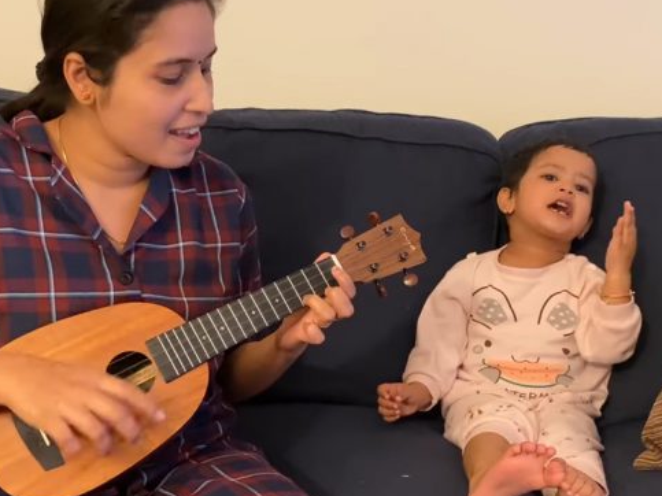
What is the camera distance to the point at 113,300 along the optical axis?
1277 mm

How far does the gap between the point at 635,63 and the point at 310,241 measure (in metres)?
0.91

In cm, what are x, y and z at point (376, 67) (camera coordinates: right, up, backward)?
(10, 40, -208)

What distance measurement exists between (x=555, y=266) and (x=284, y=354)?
1.92 feet

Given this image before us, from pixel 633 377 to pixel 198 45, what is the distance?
995mm

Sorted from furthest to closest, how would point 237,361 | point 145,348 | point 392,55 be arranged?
point 392,55
point 237,361
point 145,348

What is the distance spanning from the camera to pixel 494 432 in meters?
1.53

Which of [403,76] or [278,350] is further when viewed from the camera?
[403,76]

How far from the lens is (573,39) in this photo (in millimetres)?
2067

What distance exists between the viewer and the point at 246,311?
1.27m

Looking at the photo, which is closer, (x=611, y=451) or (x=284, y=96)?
(x=611, y=451)

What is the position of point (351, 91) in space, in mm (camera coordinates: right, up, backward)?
(46, 355, -2094)

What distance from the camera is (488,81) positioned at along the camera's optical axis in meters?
2.10

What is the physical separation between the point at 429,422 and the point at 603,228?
1.58 ft

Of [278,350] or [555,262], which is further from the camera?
[555,262]

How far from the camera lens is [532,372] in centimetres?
166

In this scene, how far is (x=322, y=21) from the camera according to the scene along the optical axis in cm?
204

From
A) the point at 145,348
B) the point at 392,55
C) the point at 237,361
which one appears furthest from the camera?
the point at 392,55

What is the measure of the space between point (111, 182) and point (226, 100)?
81cm

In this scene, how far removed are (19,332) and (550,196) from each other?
930mm

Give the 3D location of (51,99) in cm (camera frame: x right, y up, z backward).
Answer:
(-41, 22, -134)

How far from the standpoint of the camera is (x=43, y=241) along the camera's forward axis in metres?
1.26

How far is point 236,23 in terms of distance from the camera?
2.04m
